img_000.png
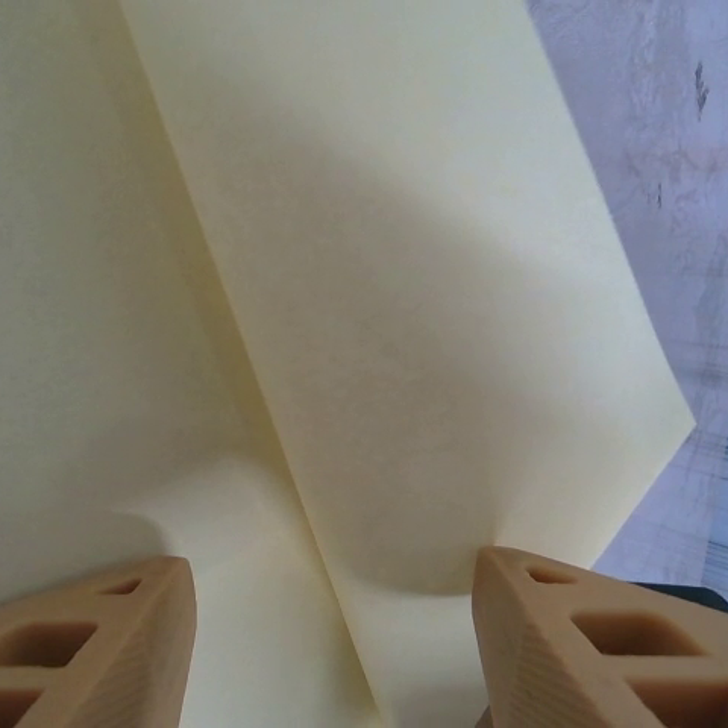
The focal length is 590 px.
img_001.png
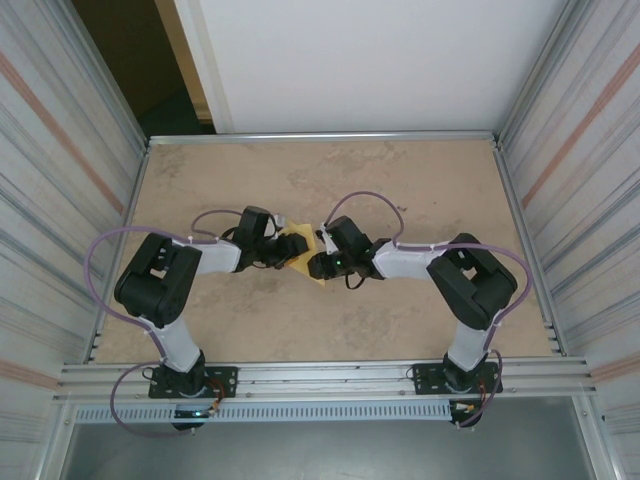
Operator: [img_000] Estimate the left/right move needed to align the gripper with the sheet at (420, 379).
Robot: 1.8 cm to the right
